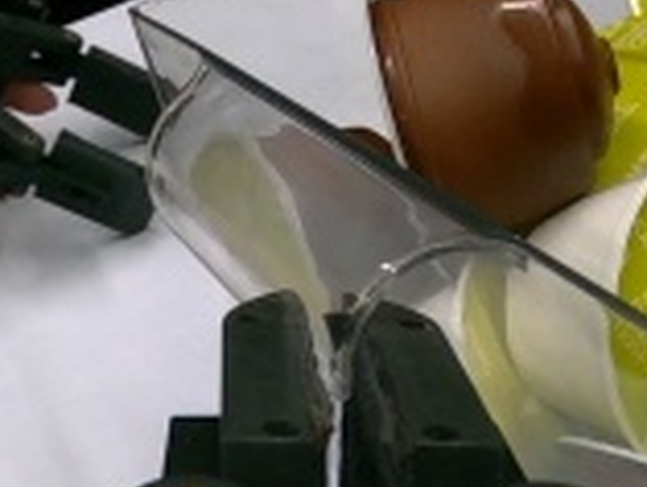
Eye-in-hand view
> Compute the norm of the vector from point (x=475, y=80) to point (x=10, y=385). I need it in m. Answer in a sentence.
Measured point to point, point (x=475, y=80) and point (x=10, y=385) are 0.161 m apart.
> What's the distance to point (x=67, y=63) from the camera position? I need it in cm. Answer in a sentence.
Point (x=67, y=63) has a depth from the camera of 34.2 cm.
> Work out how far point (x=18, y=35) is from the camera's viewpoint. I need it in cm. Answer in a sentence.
From the lens, point (x=18, y=35) is about 32.9 cm away.
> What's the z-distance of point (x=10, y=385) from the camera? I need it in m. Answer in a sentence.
In camera coordinates, point (x=10, y=385) has a depth of 0.255 m.
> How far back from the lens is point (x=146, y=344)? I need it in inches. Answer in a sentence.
The camera sees point (x=146, y=344) at a depth of 10.3 in.
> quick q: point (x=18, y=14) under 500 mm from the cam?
Yes.
